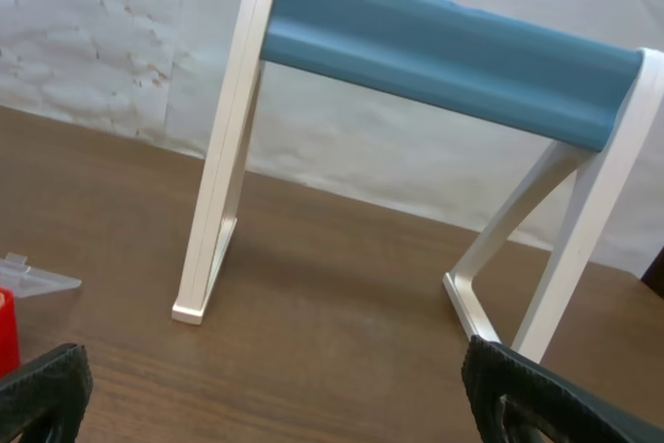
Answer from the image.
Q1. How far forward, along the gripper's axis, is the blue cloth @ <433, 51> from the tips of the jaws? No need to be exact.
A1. Approximately 24 centimeters.

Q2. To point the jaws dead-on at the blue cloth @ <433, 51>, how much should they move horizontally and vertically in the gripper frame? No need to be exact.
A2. The in-plane displacement from the gripper axis to the blue cloth @ <433, 51> amounts to 10 centimeters to the right and 5 centimeters up.

